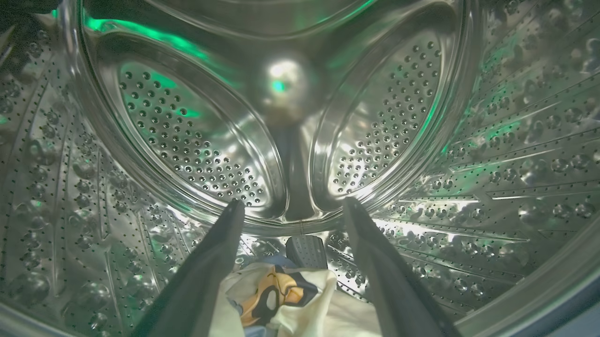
Tell me if the spot at (474, 238) is beyond 200 mm from the camera.
Yep
The spot at (308, 205) and the spot at (239, 136): distance?
Roughly 170 mm
How far back from the lens is the spot at (361, 19)?
Roughly 280 mm
Judging from the image, how far is the spot at (474, 238) from the spot at (361, 19)?
Roughly 304 mm
